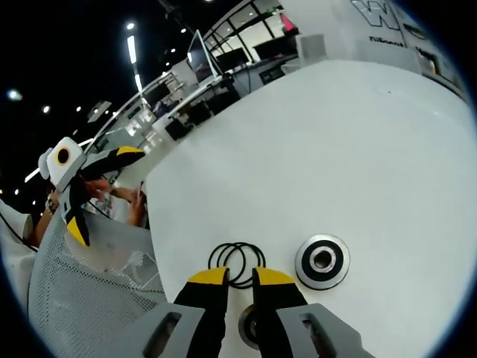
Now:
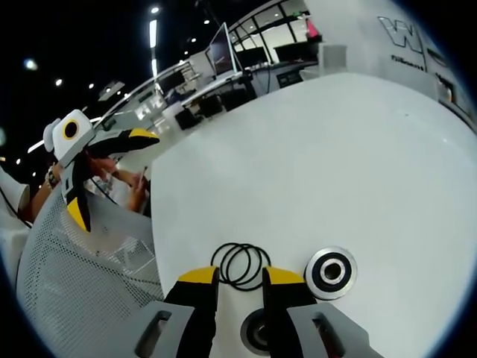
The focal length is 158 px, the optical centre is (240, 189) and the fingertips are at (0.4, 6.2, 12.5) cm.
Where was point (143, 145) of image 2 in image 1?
[131, 161]
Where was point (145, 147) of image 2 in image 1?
[133, 162]
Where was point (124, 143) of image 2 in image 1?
[114, 162]
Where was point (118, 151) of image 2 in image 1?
[110, 171]
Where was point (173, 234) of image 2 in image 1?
[171, 241]
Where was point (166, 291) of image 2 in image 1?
[172, 297]
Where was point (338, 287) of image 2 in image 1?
[330, 275]
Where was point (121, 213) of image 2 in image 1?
[120, 228]
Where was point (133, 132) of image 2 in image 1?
[120, 150]
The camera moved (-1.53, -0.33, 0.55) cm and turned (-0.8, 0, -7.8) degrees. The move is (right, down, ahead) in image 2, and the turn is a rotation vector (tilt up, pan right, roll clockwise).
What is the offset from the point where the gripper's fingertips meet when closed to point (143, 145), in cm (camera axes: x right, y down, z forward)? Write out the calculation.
Same point in image 1: (131, 161)
Lens distortion: too large to triangulate
Depth by eye ≈ 18.6 cm
Right of the camera ≈ -13.7 cm
Down from the camera ≈ -6.2 cm
Offset = (right, down, depth) − fingertips = (-13.7, -6.2, 18.6) − (0.4, 6.2, 12.5) = (-14.1, -12.4, 6.1) cm
Between the fingers? no
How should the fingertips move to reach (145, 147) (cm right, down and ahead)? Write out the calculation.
Same point in image 1: (133, 162)
Lens distortion: too large to triangulate
Depth by eye ≈ 18.9 cm
Right of the camera ≈ -13.5 cm
Down from the camera ≈ -6.0 cm
Offset = (right, down, depth) − fingertips = (-13.5, -6.0, 18.9) − (0.4, 6.2, 12.5) = (-13.9, -12.2, 6.4) cm
Between the fingers? no
